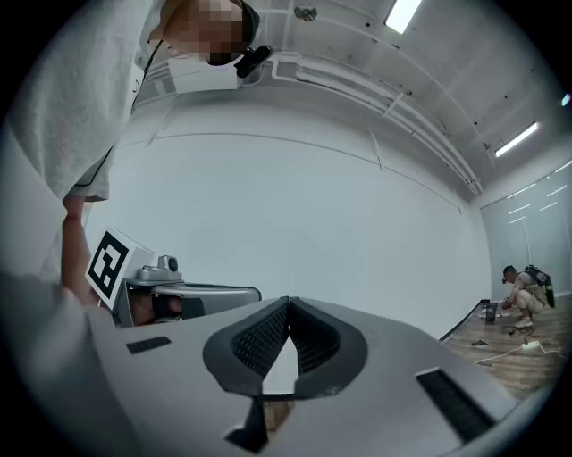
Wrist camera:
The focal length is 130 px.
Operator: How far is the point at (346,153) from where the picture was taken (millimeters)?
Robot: The point at (346,153) sits about 1163 mm away.
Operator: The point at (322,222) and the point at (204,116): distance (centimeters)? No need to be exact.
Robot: Straight line: 158 cm.
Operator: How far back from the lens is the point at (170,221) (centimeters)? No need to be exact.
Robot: About 75 cm.
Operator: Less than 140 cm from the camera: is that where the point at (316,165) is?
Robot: yes
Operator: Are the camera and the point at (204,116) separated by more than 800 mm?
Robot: yes
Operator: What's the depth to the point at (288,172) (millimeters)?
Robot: It's about 987 mm away.
